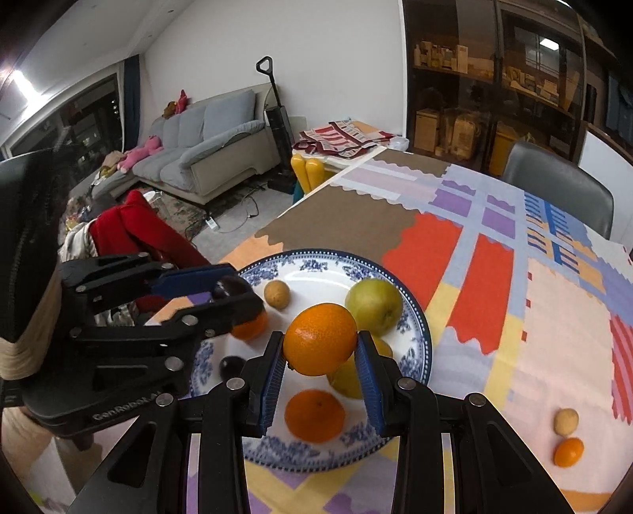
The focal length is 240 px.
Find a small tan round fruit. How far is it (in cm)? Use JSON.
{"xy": [275, 291], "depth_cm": 22.6}
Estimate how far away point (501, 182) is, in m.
0.402
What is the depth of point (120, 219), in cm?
33.2
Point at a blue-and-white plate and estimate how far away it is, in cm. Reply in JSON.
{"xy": [317, 275], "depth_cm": 25.6}
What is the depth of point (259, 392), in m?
0.074
